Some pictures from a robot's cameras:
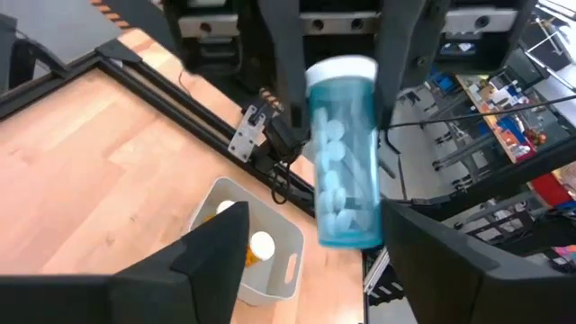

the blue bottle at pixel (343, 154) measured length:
7 centimeters.
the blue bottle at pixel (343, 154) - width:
2 centimeters.
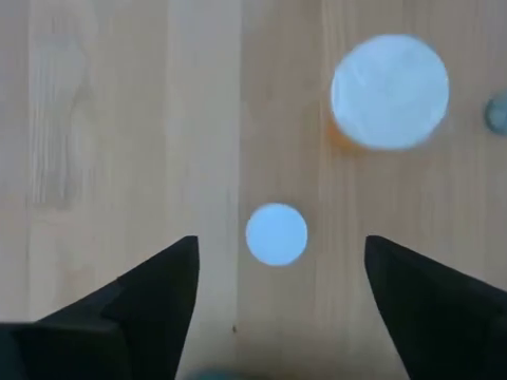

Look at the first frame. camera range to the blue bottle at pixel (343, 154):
10 centimeters.
